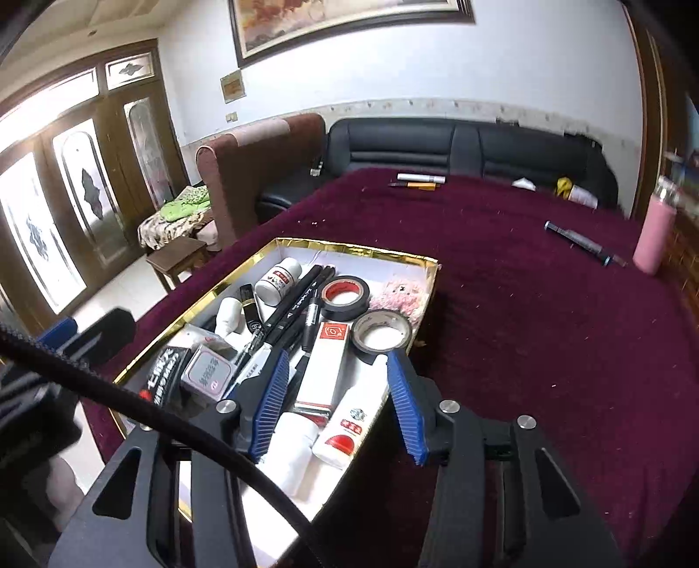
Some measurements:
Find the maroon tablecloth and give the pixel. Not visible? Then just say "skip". <524, 306>
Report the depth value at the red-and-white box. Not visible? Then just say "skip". 21.0 centimetres.
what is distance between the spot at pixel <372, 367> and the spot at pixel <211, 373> 13.3 centimetres.
